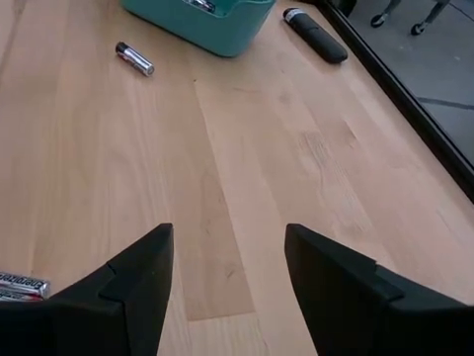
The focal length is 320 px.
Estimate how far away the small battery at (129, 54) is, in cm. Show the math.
Actual span ~ 4.9 cm
Edge pixels: (116, 45), (152, 71)
Apparent span = sqrt((152 - 116)**2 + (71 - 45)**2) = 44 px
Distance = focal length * actual span / apparent span = 320 * 4.9 / 44 = 35.6 cm
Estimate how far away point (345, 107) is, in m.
0.414
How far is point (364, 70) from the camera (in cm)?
49.9
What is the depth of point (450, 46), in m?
3.333
